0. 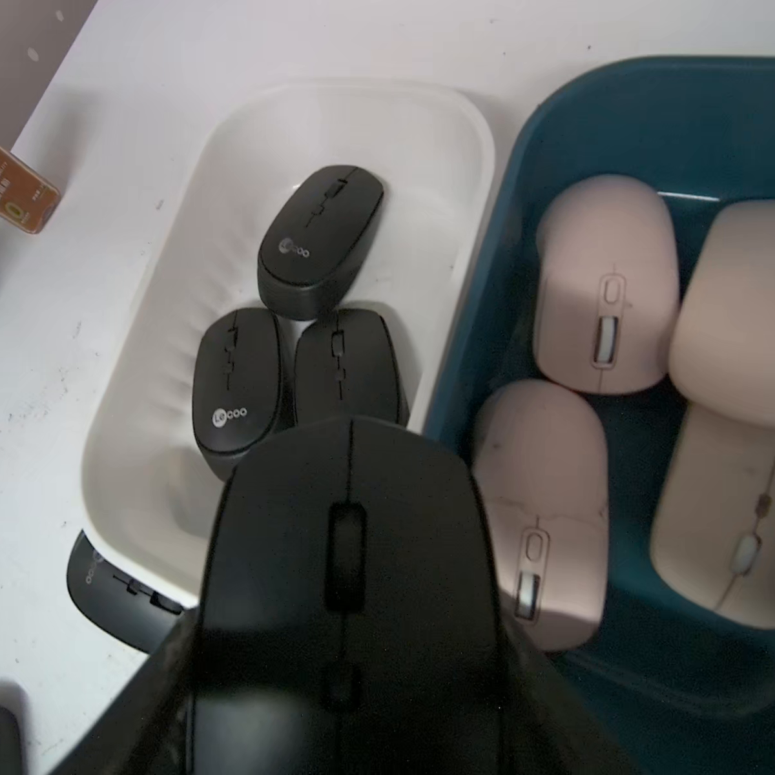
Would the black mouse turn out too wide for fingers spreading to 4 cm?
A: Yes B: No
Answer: A: Yes
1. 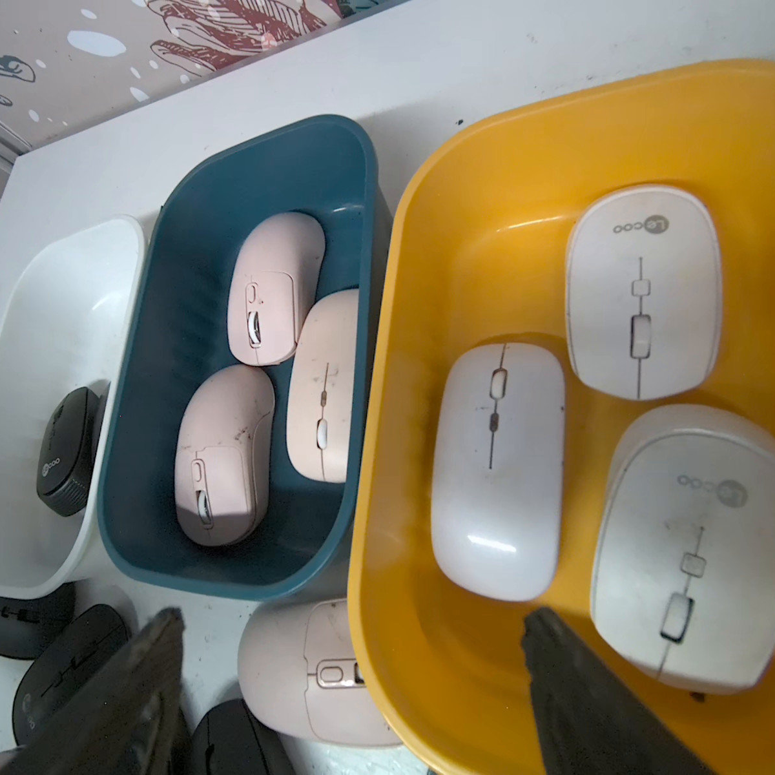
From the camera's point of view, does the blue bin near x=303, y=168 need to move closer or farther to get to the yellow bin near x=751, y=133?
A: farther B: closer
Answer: B: closer
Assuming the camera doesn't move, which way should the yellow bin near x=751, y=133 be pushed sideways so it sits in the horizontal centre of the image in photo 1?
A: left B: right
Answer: A: left
